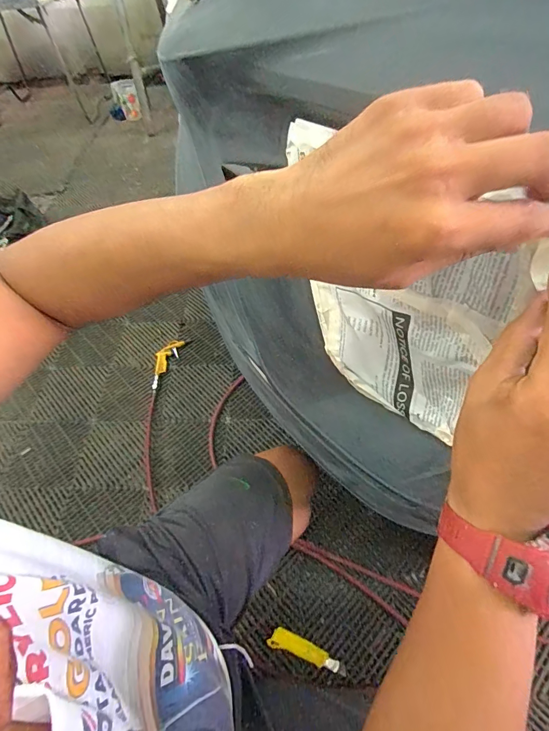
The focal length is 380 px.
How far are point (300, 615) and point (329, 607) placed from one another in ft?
0.21

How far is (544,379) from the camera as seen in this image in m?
0.18

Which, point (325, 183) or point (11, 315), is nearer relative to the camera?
point (325, 183)

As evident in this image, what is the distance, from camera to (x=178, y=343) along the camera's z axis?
4.336ft

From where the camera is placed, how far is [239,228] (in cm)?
22.9

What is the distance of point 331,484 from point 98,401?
0.74 m

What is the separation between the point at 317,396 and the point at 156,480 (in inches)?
27.81

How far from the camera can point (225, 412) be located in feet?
3.77

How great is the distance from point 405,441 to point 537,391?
10.23 inches

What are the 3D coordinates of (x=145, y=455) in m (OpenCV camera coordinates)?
(-0.362, 0.252, 1.076)

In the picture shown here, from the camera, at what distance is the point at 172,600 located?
1.582 feet

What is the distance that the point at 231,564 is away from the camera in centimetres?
58.7

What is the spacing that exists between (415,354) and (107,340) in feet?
3.92

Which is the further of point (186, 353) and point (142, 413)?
point (186, 353)

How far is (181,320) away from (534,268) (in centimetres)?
126.6

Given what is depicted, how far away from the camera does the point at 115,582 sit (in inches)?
15.22

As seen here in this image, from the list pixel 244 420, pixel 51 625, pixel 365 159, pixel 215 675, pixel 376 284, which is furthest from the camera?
pixel 244 420

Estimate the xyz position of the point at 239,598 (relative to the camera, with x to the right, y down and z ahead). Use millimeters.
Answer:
(-55, 363, 599)

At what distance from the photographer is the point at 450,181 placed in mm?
173

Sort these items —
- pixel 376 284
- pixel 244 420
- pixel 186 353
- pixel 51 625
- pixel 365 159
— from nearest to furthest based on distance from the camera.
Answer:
pixel 365 159
pixel 376 284
pixel 51 625
pixel 244 420
pixel 186 353

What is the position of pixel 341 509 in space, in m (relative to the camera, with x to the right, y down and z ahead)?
(0.168, 0.362, 0.963)

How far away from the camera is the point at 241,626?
82.0 centimetres

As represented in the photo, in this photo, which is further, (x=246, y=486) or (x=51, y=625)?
(x=246, y=486)
